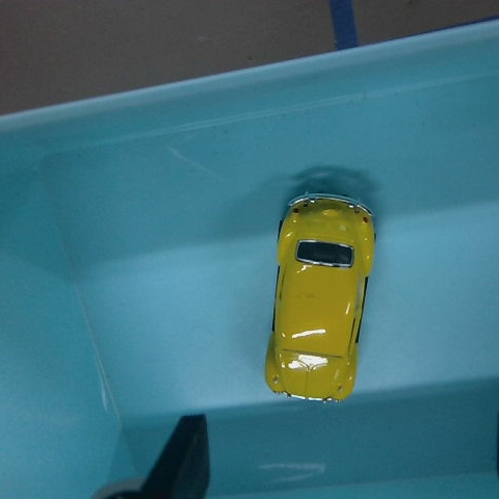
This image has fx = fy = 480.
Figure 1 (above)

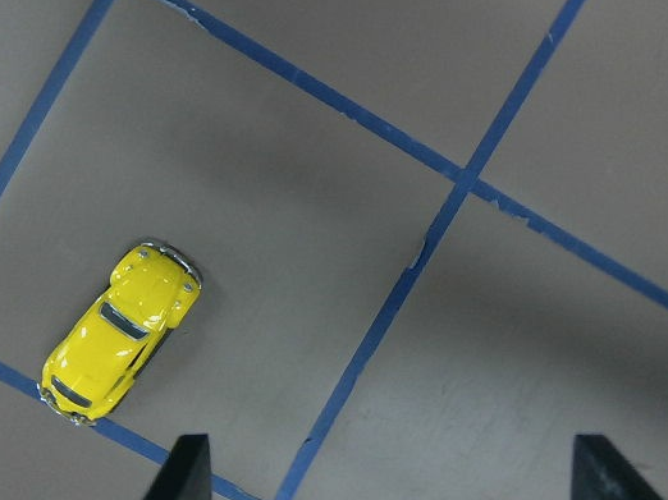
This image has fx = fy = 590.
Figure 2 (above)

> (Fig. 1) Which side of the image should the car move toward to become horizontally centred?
left
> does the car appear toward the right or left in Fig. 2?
left
